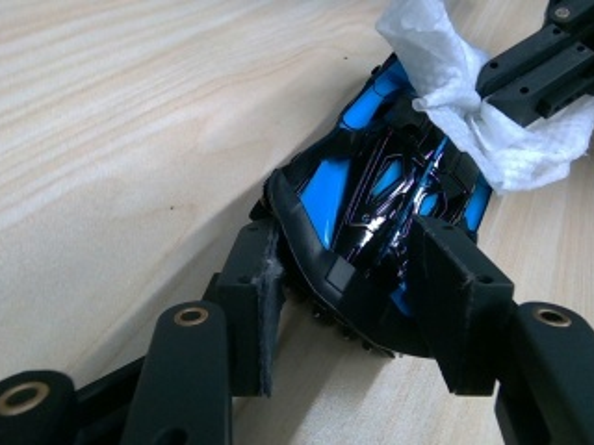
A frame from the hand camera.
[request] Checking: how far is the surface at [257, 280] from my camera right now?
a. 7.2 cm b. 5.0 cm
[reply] a
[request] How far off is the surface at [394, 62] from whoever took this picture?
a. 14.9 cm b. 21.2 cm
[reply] a
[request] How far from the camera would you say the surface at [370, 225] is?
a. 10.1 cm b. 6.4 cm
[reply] a
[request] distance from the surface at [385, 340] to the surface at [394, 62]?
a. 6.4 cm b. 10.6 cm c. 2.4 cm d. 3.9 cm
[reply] b
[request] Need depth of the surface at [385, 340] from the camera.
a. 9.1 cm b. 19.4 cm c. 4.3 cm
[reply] a
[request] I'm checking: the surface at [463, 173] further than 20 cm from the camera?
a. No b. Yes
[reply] a
